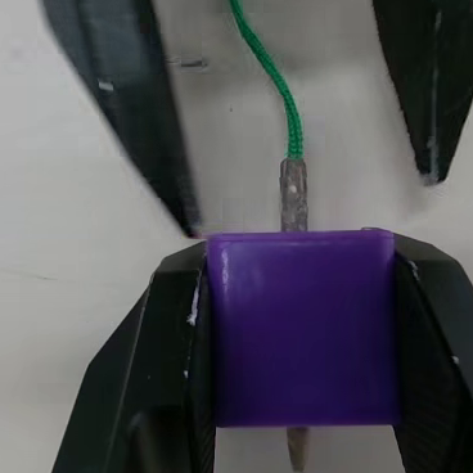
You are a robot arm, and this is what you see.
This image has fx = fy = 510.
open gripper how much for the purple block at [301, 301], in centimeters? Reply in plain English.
Edge to edge, the purple block at [301, 301] spans 2.7 cm.
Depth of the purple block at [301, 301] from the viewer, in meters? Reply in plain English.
The depth of the purple block at [301, 301] is 0.077 m.
